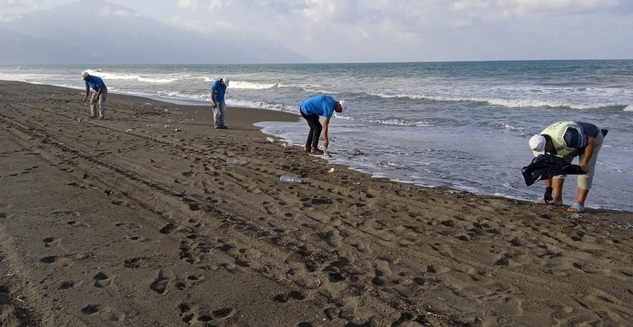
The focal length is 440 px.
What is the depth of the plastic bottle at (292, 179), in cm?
649.2
